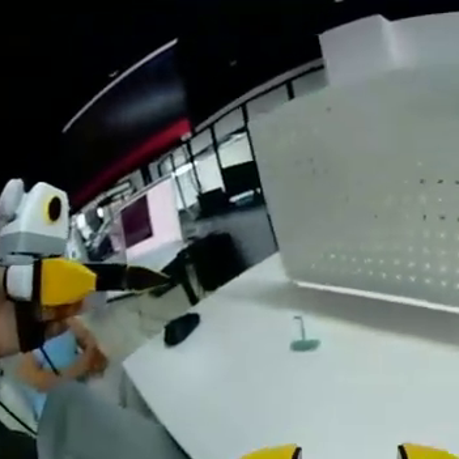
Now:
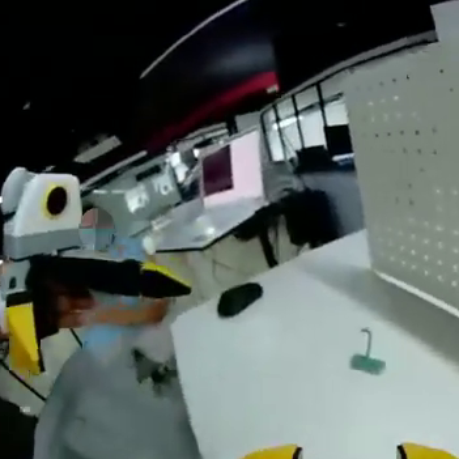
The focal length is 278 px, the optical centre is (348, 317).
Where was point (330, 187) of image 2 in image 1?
[232, 228]
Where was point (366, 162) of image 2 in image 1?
[275, 190]
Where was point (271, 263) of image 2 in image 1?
[193, 301]
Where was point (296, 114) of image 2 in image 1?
[191, 160]
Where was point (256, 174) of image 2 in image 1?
[174, 219]
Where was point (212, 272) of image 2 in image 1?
[140, 325]
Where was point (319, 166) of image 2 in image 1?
[219, 210]
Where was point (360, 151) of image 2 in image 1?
[268, 182]
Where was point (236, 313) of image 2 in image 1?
[180, 340]
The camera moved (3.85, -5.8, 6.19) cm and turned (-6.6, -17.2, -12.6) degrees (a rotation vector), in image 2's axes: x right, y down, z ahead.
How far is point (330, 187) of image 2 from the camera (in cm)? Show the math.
Same point in image 1: (232, 228)
Lens distortion: too large to triangulate
Depth by eye ~ 243.1 cm
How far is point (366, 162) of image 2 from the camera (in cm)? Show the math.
Same point in image 1: (275, 190)
Lens distortion: too large to triangulate
Depth by eye ~ 38.7 cm
